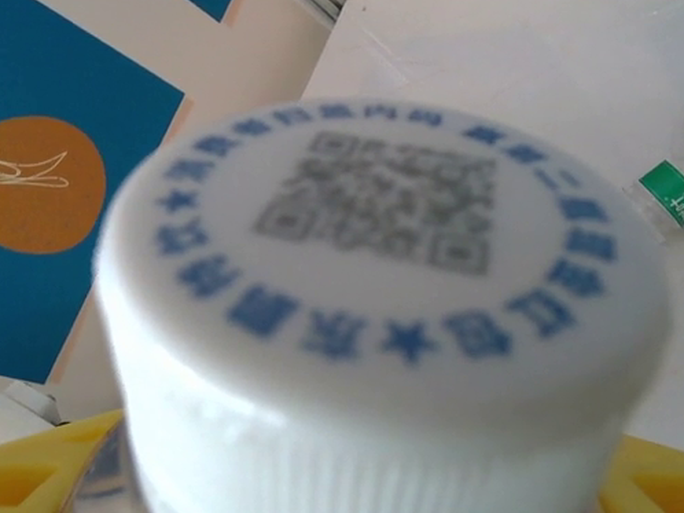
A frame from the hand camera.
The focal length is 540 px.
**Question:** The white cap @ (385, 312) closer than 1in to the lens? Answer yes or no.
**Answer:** no

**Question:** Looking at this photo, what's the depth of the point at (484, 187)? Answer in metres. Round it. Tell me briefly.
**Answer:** The point at (484, 187) is at a depth of 0.06m.

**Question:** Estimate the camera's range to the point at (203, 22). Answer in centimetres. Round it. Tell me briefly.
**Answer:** In camera coordinates, the point at (203, 22) has a depth of 70cm.

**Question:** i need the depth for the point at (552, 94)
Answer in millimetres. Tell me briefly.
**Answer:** Seen from the camera, the point at (552, 94) lies at a depth of 451mm.

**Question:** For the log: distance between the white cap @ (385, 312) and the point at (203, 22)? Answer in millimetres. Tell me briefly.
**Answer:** The distance of the white cap @ (385, 312) from the point at (203, 22) is about 746mm.

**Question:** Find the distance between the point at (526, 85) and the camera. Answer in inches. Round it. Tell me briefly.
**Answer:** The estimated depth of the point at (526, 85) from the camera is 19in.

